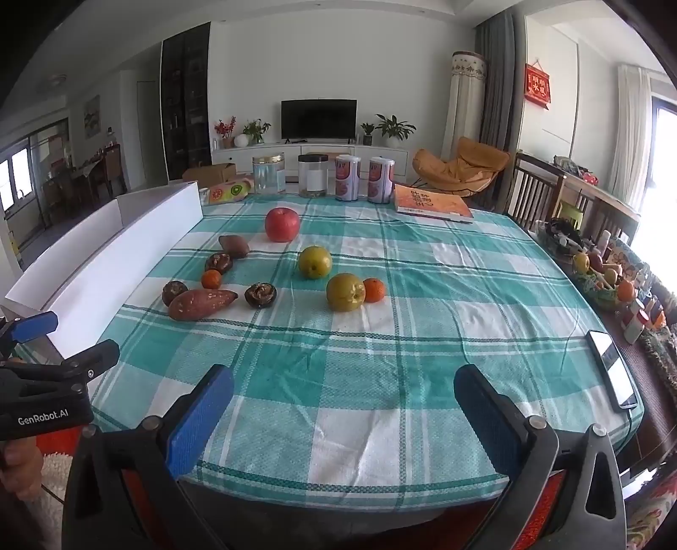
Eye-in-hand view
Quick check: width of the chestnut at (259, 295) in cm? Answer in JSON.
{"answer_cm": 4.1}

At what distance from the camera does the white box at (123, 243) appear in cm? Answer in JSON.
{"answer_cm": 30.4}

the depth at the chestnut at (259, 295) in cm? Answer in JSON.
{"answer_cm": 31.4}

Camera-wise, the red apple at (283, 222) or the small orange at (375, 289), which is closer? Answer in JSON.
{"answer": "small orange"}

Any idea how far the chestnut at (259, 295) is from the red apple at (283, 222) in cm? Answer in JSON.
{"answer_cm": 18.2}

